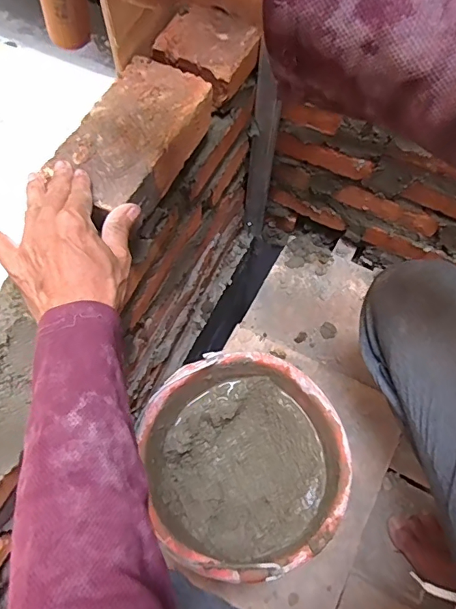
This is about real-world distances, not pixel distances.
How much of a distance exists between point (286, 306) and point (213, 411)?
0.843 feet

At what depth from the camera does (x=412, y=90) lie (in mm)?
243

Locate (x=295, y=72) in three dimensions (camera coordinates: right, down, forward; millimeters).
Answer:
(43, -147, 281)

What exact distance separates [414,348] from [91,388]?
0.318 metres

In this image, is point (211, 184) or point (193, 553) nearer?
point (193, 553)

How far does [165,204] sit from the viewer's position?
478 millimetres

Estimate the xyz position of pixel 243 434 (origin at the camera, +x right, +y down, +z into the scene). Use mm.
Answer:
(22, 176, 598)

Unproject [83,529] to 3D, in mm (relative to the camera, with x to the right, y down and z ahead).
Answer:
(-77, 119, 235)

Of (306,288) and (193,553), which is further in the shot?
(306,288)

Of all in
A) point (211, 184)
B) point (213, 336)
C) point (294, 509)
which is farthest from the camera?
point (213, 336)

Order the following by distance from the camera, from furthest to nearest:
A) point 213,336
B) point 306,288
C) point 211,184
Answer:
point 213,336
point 306,288
point 211,184

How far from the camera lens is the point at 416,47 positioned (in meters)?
0.228

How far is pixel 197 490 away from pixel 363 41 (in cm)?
49.3

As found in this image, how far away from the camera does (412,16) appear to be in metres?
0.224

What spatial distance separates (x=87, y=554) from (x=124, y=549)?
2.0cm

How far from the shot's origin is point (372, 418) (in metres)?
0.681

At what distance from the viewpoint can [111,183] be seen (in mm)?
405

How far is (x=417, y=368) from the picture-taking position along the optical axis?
0.442m

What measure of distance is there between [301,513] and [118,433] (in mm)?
324

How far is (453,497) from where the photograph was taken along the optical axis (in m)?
0.415

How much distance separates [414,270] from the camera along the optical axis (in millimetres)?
464

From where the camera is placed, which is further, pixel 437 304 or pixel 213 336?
pixel 213 336

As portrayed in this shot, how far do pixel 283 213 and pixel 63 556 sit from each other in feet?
2.270
